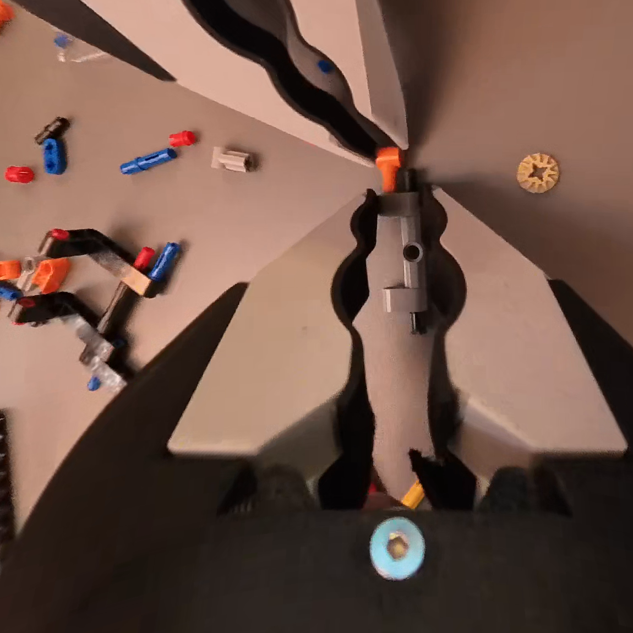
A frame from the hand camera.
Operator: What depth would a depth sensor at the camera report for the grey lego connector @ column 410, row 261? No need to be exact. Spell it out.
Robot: One hundred forty-two millimetres.
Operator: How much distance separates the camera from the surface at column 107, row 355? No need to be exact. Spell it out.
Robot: Two hundred five millimetres.
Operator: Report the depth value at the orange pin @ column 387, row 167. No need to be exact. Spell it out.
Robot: One hundred forty-one millimetres.
